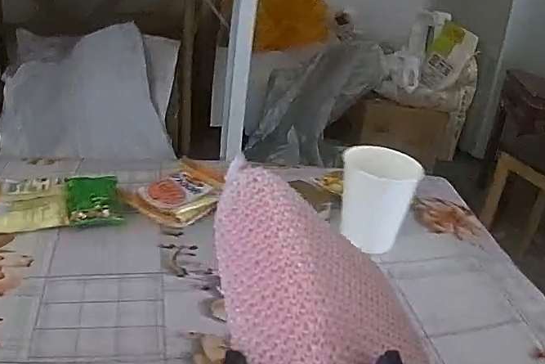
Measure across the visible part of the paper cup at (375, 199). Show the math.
Actual span ≈ 6.4 cm
Edge pixels: (342, 185), (407, 213)
Span in pixels = √((407 - 342)² + (213 - 185)²) = 71 px
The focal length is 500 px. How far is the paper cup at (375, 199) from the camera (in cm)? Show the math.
Distance = focal length × actual span / span in pixels = 500 × 6.4 / 71 = 45.1 cm
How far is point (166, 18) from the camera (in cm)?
153.5
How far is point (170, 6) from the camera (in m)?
1.649
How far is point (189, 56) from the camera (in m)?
1.486
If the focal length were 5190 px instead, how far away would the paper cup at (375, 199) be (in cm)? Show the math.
Distance = focal length × actual span / span in pixels = 5190 × 6.4 / 71 = 467.8 cm
